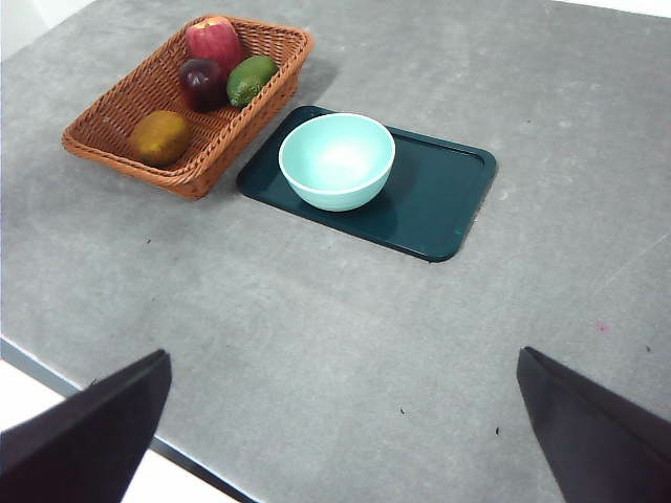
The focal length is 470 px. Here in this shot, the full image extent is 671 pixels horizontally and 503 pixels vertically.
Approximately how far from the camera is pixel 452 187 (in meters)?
0.516

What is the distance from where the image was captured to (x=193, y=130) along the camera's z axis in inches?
23.42

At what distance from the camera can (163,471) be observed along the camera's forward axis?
0.375m

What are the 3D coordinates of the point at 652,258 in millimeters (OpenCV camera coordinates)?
(290, 8, 446)

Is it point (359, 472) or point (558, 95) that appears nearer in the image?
point (359, 472)

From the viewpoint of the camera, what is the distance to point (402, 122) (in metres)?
0.592

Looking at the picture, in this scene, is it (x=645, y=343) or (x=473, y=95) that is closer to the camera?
(x=645, y=343)

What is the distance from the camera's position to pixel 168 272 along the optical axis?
48.6 cm

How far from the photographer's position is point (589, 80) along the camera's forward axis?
606 mm

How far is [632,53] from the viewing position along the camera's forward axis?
2.067 feet

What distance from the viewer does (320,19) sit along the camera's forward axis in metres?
0.752

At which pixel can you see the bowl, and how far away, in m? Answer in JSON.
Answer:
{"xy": [337, 159], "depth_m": 0.534}

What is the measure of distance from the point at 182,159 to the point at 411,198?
27.2 centimetres

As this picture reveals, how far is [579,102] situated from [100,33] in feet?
2.444

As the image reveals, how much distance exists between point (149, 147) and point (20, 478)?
0.510 metres

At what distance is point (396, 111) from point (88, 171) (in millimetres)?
392

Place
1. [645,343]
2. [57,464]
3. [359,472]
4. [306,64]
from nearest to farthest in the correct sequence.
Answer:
1. [57,464]
2. [359,472]
3. [645,343]
4. [306,64]

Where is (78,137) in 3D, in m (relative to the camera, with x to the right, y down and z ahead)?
(-0.307, -0.130, 0.549)
